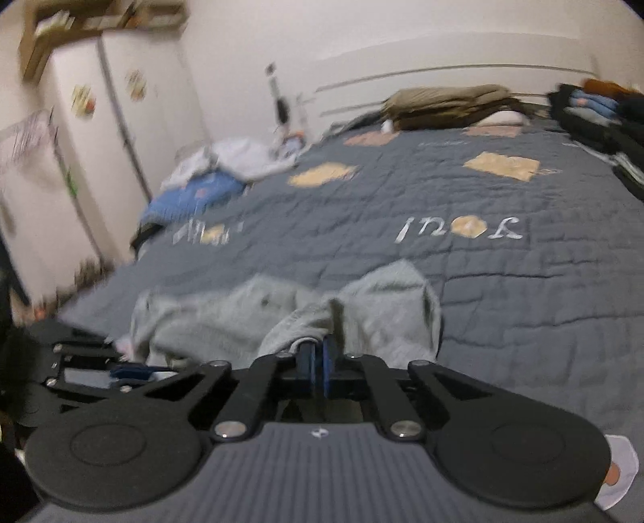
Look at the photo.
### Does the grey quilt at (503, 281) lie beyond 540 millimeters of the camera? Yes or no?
No

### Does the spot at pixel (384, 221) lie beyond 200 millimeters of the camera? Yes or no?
Yes

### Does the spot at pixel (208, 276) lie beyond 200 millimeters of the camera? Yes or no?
Yes

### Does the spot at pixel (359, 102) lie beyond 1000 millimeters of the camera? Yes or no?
Yes

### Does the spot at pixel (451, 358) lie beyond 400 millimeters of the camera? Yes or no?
No

